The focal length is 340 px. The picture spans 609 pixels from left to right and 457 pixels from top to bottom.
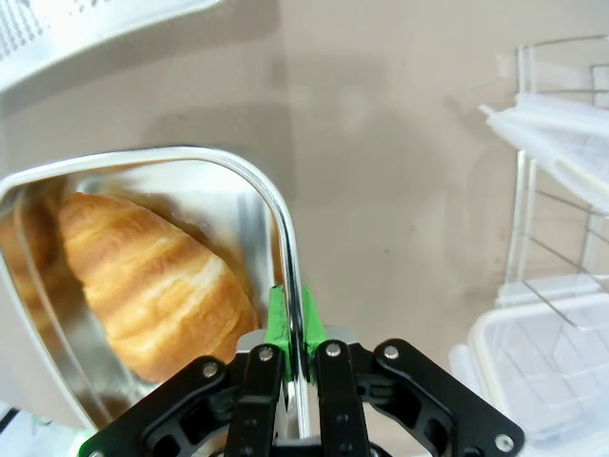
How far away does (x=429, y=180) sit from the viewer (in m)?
0.24

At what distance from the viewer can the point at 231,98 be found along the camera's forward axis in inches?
9.21

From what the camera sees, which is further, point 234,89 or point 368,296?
point 368,296

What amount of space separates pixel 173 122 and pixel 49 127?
0.13 metres

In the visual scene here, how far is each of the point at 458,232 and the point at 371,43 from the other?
0.16m

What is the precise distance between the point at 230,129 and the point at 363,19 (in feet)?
0.41

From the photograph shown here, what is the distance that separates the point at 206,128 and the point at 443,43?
18.6 cm

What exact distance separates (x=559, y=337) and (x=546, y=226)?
0.349ft

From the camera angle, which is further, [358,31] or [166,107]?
[166,107]

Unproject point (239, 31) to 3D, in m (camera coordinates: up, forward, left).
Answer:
(0.147, 0.218, 0.047)

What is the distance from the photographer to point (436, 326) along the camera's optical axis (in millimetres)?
285

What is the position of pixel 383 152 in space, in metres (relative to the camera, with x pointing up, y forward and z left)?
(0.059, 0.241, -0.057)

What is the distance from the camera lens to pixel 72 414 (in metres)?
0.37

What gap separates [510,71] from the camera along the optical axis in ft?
0.70

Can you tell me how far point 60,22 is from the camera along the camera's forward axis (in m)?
0.21

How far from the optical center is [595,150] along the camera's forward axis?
0.22 m

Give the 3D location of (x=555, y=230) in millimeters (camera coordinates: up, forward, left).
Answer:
(3, 249, -220)

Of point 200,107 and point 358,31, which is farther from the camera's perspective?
point 200,107

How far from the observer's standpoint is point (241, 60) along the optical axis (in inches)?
8.85

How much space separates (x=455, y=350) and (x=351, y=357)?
151mm

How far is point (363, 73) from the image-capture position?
0.735 feet
